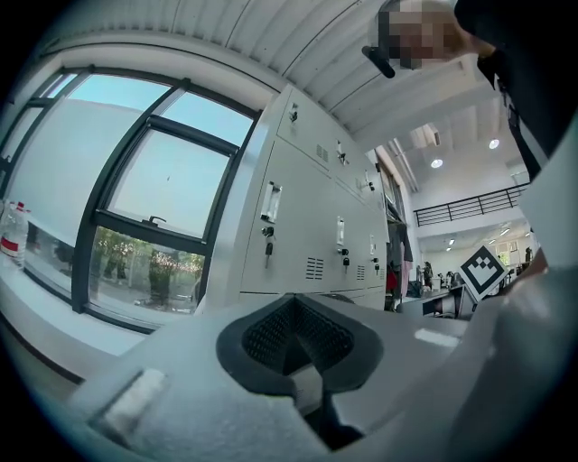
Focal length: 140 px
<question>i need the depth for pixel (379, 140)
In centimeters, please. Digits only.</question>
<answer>142.7</answer>
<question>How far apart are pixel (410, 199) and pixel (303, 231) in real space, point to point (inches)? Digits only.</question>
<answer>288.2</answer>
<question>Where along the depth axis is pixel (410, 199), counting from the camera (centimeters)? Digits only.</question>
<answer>507.7</answer>
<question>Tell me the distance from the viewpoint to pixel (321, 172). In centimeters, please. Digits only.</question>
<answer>47.7</answer>
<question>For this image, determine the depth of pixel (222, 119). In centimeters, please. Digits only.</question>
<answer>104.5</answer>
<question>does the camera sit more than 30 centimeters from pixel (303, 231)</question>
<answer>Yes</answer>
